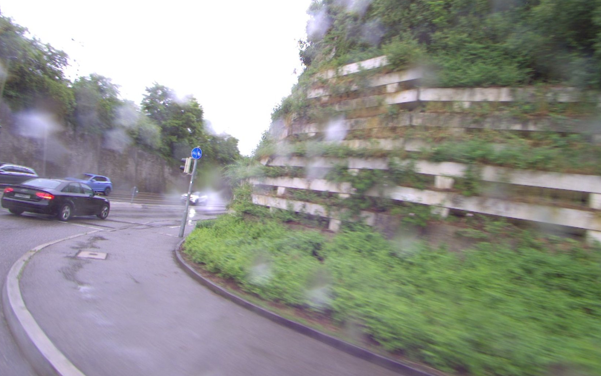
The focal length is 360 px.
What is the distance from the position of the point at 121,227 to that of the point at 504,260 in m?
12.7

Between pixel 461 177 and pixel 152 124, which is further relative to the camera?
pixel 152 124

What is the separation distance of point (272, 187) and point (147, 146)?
37.5 m

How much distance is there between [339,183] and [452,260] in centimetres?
309

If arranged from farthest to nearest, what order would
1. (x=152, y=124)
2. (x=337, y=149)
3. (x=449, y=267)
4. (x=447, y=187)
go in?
(x=152, y=124)
(x=337, y=149)
(x=447, y=187)
(x=449, y=267)

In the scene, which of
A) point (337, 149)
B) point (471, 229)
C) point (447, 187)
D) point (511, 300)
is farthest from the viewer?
point (337, 149)

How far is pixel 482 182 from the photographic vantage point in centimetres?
670

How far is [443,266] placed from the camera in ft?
18.5

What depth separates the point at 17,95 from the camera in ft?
85.3

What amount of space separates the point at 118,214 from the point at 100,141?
19.8 meters

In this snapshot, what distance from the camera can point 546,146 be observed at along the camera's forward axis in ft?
21.6

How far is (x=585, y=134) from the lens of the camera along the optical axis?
6.31m

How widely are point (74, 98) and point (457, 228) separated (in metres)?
33.7

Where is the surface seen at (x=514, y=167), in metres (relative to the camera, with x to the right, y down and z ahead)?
(3.74, -0.34, 6.38)

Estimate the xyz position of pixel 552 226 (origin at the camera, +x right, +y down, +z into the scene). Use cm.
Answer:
(417, 62, 602)

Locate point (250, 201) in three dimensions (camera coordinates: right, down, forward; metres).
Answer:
(-1.49, 0.39, 10.66)

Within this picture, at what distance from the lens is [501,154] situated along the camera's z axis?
662cm

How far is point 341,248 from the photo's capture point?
21.8 feet

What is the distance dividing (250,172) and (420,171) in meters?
6.48

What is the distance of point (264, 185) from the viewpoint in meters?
10.8

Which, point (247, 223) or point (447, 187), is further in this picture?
point (247, 223)

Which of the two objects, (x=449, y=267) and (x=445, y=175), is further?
(x=445, y=175)

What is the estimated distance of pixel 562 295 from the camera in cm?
487
